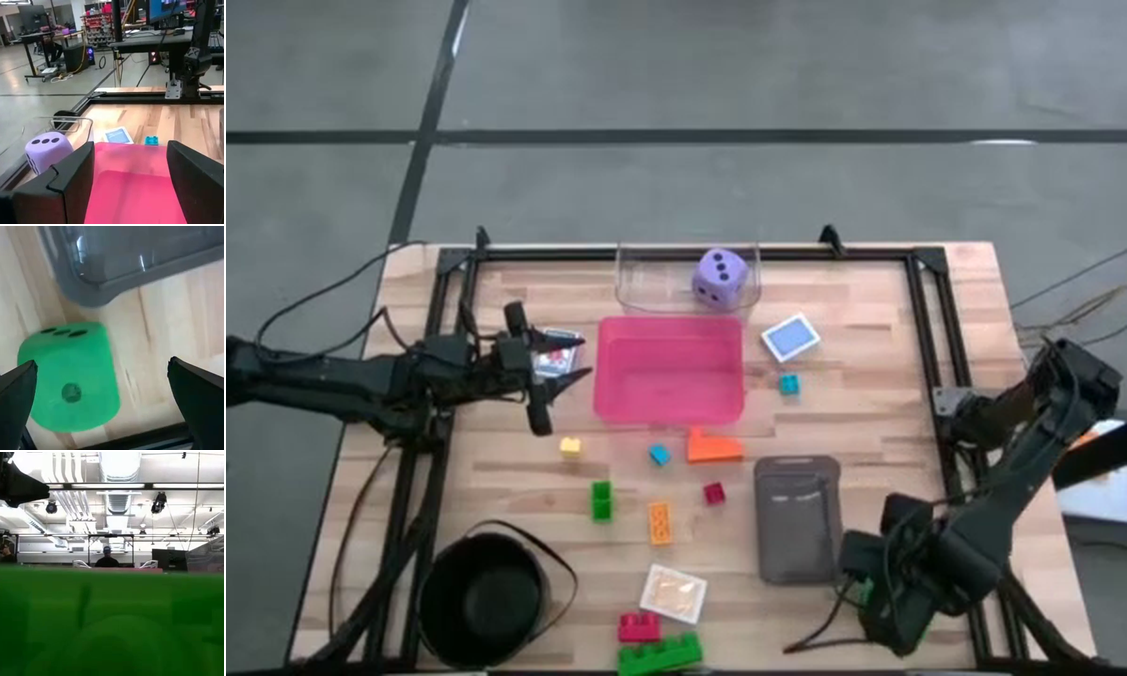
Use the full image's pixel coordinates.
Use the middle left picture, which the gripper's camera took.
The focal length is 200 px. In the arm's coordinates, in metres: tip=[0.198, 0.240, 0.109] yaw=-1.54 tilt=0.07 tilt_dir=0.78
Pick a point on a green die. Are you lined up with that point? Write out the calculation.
Green die: at (67, 389)
Where the gripper would land: (104, 333)
Gap right in the picture ≈ -0.029 m
Gap up in the picture ≈ -0.039 m
Picture right, in the arm's axes = (cos(yaw), sin(yaw)) = (cos(-1.54), sin(-1.54)) = (0.031, -1.000)
Picture up, in the arm's axes = (-sin(yaw), cos(yaw)) = (1.000, 0.031)
Move = gap right × picture right + gap up × picture up = -0.029 × (0.031, -1.000) + (-0.039) × (1.000, 0.031) = (-0.040, 0.028) m
Goal = tip + move = (0.198, 0.240) + (-0.040, 0.028) = (0.158, 0.268) m
Length of the move = √((-0.040)² + 0.028²) = 0.049 m
Lined up (within 0.02 m)? 0.049 ≥ 0.02, so no
